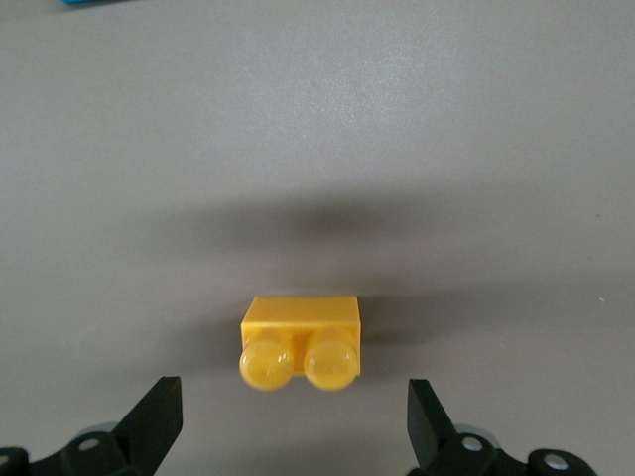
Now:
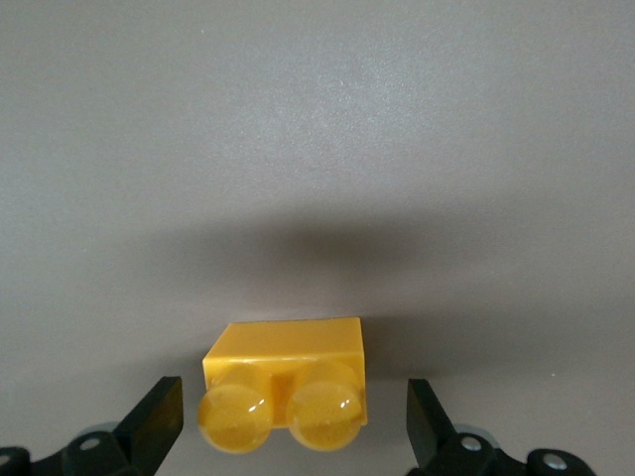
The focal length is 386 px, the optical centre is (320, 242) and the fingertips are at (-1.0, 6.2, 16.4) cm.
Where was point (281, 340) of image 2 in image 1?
[297, 311]
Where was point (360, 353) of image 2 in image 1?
[357, 323]
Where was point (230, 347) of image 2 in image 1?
[259, 315]
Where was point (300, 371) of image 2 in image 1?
[313, 333]
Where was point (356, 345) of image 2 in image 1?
[354, 316]
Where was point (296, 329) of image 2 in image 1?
[307, 303]
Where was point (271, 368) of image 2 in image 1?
[291, 330]
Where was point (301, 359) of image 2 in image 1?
[313, 325]
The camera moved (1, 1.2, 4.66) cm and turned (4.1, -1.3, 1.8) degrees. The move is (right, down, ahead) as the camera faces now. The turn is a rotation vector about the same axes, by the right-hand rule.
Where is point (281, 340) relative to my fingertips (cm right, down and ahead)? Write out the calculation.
In image 1: (297, 311)
Lens distortion: small
Corrected for the turn = (297, 311) rotated by (-4.1, 1.3, -1.8) degrees = (308, 340)
Disparity in x = 308 - 281 = 27 px
Pixels from centre = 308 - 320 = -12 px
Depth = (focal length * move right - pixels from centre * move ahead) / disparity = (386 * 1 - (-12) * 4.66) / 27 = (386 - (-55.92)) / 27 = 441.92 / 27 = 16.4 cm
Right of the camera = (x - centre x) * depth / focal length = (281 - 320) * 16.4 / 386 = -1.7 cm
Down from the camera = (y - centre y) * depth / focal length = (340 - 242) * 16.4 / 386 = 4.2 cm
From the fingertips = (right, down, depth) - fingertips = (-1.7, 4.2, 16.4) - (-1.0, 6.2, 16.4) = (-0.7, -2.0, 0.0) cm
Would closing now pinch that exact spot? no
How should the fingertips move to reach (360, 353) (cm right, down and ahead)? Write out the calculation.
In image 1: (357, 323)
Lens distortion: small, but the point shifts too little to triangulate reliably
Depth ~ 14.7 cm
Right of the camera = (x - centre x) * depth / focal length = (360 - 320) * 14.7 / 386 = 1.5 cm
Down from the camera = (y - centre y) * depth / focal length = (353 - 242) * 14.7 / 386 = 4.2 cm
From the fingertips = (right, down, depth) - fingertips = (1.5, 4.2, 14.7) - (-1.0, 6.2, 16.4) = (2.5, -2.0, -1.7) cm
Would closing now pinch that exact spot? no
